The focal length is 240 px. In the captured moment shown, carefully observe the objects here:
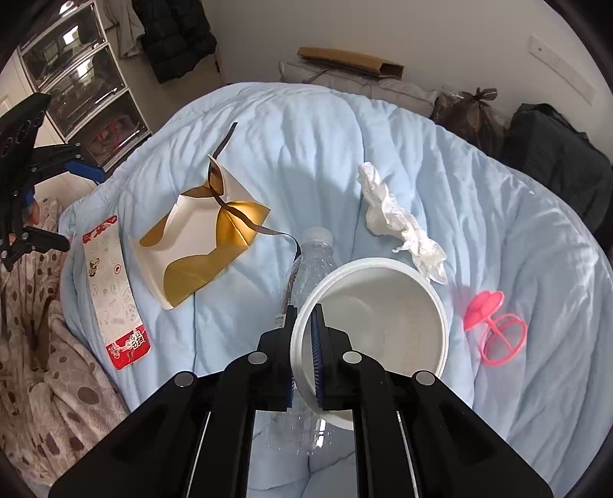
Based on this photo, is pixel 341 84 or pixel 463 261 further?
pixel 341 84

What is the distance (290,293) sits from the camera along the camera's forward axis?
0.223 metres

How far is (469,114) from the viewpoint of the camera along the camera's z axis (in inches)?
24.09

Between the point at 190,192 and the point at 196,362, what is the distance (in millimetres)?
171

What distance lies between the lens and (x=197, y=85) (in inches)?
51.84

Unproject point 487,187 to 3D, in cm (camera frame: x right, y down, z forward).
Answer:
(27.2, -10.1, 25.4)

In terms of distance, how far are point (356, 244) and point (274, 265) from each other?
8.3 cm

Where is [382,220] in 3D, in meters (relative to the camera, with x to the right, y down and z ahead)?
(0.070, -0.031, 0.194)

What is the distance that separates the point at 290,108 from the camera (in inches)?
11.12

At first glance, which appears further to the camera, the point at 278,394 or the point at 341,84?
the point at 341,84

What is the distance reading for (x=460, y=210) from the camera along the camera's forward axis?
24.1cm

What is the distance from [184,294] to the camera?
20.7cm

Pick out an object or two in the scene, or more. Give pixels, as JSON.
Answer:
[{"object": "white cup", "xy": [377, 307]}]

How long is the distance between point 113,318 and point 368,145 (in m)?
0.365

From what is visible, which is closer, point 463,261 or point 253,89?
point 463,261

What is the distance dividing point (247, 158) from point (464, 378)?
0.309 meters

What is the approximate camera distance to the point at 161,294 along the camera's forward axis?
0.199 m

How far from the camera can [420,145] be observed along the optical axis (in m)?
0.291
